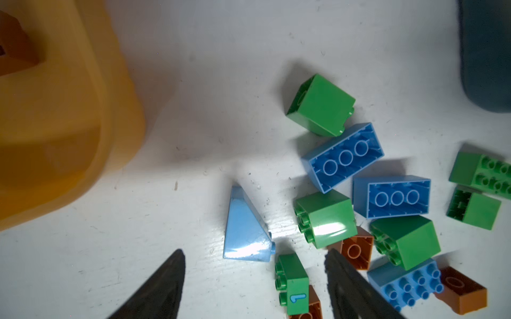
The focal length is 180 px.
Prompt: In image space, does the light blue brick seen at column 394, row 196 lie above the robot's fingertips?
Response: yes

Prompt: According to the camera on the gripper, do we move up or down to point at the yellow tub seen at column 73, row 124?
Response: up

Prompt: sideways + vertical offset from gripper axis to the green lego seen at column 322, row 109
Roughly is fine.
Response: right: 0.05 m, up: 0.05 m

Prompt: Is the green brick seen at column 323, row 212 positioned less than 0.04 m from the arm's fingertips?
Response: no

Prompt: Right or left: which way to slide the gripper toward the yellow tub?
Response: left

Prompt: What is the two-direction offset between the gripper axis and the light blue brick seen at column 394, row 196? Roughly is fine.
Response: right: 0.14 m, down: 0.02 m

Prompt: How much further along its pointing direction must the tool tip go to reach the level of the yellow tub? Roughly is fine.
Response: 0.08 m

